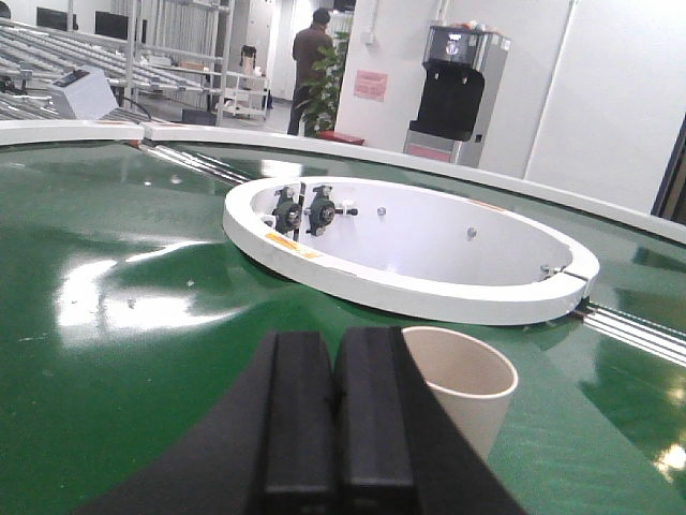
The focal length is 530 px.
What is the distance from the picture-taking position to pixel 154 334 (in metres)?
0.471

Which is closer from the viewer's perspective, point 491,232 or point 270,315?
point 270,315

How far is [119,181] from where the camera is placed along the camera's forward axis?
918 millimetres

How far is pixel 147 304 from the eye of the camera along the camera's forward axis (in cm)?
52.1

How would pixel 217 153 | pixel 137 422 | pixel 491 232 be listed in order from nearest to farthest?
pixel 137 422 < pixel 491 232 < pixel 217 153

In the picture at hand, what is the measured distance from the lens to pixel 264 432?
0.085 meters

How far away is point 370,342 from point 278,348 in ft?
0.064

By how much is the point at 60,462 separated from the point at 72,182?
64.3cm

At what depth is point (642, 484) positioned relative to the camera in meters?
0.392

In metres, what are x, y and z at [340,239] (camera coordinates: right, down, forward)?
(0.016, 0.014, 1.114)

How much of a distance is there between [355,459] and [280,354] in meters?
0.035

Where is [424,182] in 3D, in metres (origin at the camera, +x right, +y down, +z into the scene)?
(0.255, -0.139, 1.456)

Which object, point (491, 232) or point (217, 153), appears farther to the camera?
point (217, 153)

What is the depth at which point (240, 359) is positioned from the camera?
1.499ft

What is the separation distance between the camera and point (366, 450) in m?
0.080

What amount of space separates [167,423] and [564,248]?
73.3cm

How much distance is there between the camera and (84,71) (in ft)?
5.265
